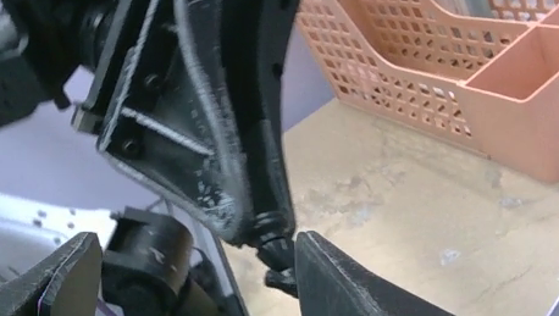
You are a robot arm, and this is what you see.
**Question:** Which is closer to where the photo was taken from, the spot at pixel (499, 311) or the spot at pixel (304, 222)?
**Answer:** The spot at pixel (499, 311)

**Question:** Which is closer to where the photo was taken from, the spot at pixel (258, 212) or the spot at pixel (325, 17)?
**Answer:** The spot at pixel (258, 212)

**Question:** Which is closer to where the photo was taken from, the spot at pixel (525, 286) or the spot at pixel (271, 261)?
**Answer:** The spot at pixel (271, 261)

**Question:** Can you tell how far the spot at pixel (414, 99) is from the camera? [centimeters]
**Answer:** 56.9 cm

**Question:** Give me the direct distance from the spot at pixel (525, 286) to the spot at pixel (271, 261). [centimeters]
**Answer:** 29.1 cm

